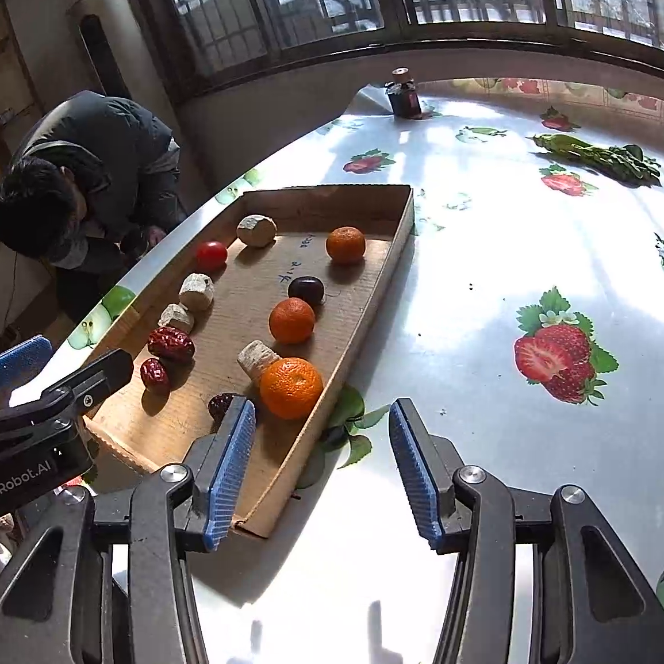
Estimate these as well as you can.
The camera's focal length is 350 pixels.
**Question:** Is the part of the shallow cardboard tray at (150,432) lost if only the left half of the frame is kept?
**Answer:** no

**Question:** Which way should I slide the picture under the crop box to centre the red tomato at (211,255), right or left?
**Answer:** right

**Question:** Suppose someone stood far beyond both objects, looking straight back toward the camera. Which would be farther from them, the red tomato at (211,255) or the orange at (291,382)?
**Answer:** the orange

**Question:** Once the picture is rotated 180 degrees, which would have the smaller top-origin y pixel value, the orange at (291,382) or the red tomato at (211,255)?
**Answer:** the orange

